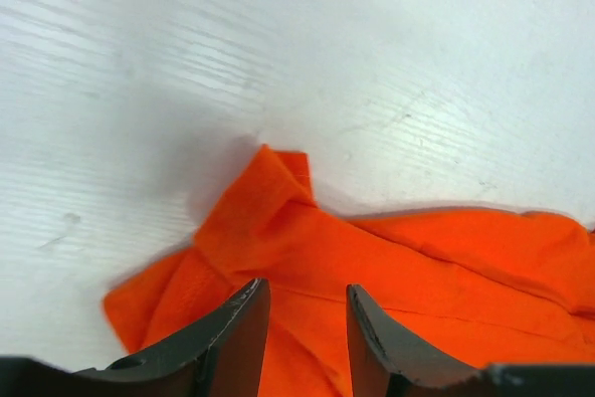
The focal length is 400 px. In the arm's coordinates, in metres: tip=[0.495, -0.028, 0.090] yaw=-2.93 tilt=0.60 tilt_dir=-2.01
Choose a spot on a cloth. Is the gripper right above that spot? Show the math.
Cloth: pixel (492, 285)
Spot straight below the gripper: (273, 245)
Gap right in the picture: about 0.159 m
Gap up in the picture: about -0.063 m
Picture right, in the arm's axes = (cos(yaw), sin(yaw)) = (cos(-2.93), sin(-2.93)) = (-0.978, -0.210)
Picture up, in the arm's axes = (-sin(yaw), cos(yaw)) = (0.210, -0.978)
Move = gap right * picture right + gap up * picture up = 0.159 * (-0.978, -0.210) + (-0.063) * (0.210, -0.978) = (-0.169, 0.028) m
New position = tip + move = (0.495, -0.028) + (-0.169, 0.028) = (0.326, 0.000) m
Length of the move = sqrt((-0.169)^2 + 0.028^2) = 0.171 m
Lined up (within 0.02 m)? 0.171 >= 0.02, so no
